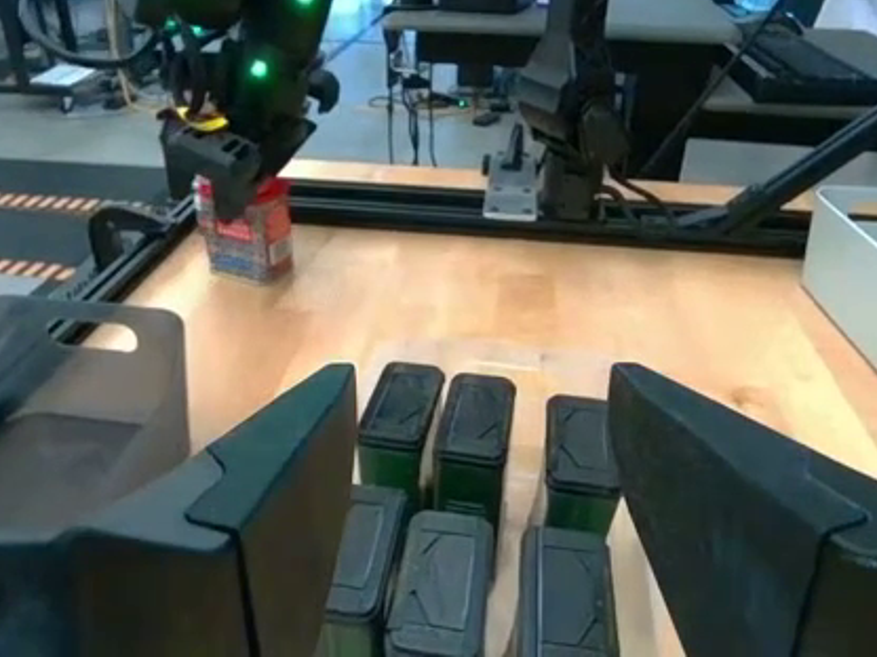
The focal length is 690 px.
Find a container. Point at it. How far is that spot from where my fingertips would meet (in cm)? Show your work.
Where the fingertips would meet: pixel (478, 403), depth: about 11.0 cm
Container: pixel (439, 607), depth: about 22.0 cm
Ahead = object depth - fingertip depth = 22.0 - 11.0 = 11.0 cm
Right of the fingertips: about -0.2 cm
Down from the fingertips: about 8.6 cm
Distance = sqrt(ahead^2 + right^2 + down^2) = sqrt(11.0^2 + (-0.2)^2 + 8.6^2) = 14.0 cm
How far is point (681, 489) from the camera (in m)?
0.080
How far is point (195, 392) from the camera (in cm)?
45.2
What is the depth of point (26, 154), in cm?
337.3
